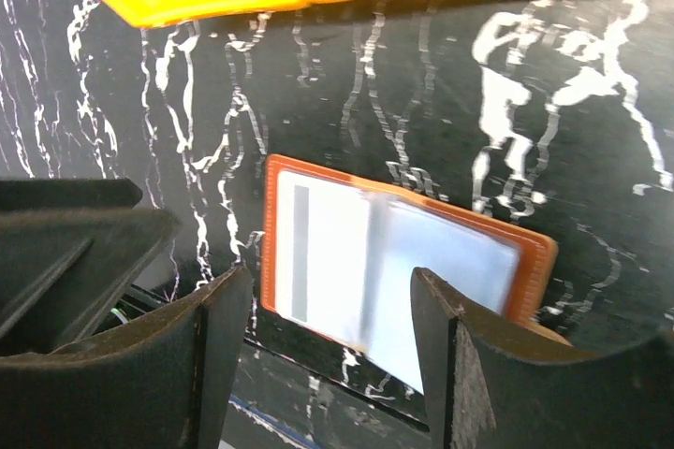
1. Looking at the gripper, is the card holder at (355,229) off to its left or its right?
I'm going with right.
2. Approach-axis distance from fingertips to the card holder, please. (Unit: metres) A rough figure will do.
Roughly 0.05 meters ahead of the tips.
